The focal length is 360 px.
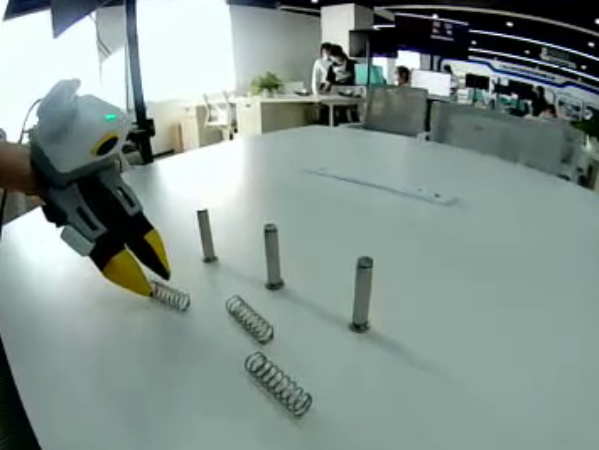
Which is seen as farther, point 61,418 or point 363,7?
point 363,7

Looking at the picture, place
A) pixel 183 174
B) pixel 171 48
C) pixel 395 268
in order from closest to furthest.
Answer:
1. pixel 395 268
2. pixel 183 174
3. pixel 171 48

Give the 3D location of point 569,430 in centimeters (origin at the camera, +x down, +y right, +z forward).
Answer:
(12.1, 18.1, 15.5)

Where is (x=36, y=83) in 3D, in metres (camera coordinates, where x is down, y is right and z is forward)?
(-1.735, -2.748, 2.878)

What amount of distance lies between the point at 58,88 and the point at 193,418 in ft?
0.85

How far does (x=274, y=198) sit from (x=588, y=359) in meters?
0.46

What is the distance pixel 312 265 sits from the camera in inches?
13.92

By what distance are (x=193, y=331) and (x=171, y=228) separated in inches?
9.12

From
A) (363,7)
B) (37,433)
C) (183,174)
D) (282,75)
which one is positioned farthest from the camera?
(282,75)

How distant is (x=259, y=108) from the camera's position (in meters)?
3.97

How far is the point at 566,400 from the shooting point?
179 millimetres

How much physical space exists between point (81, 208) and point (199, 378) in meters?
0.18

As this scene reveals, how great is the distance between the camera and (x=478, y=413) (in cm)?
18.1

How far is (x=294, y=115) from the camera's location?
4206mm

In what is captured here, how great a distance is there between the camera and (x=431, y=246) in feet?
1.29

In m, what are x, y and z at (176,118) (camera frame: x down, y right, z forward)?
(-1.547, -1.671, 4.644)

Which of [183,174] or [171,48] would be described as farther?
[171,48]

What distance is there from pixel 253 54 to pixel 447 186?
5.08 m

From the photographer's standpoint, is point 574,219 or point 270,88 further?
point 270,88

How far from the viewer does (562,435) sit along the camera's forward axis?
0.503 ft

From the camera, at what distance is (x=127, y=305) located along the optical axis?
0.980ft

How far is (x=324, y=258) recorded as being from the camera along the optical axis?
36.7 centimetres

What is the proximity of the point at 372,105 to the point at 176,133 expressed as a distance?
3097mm
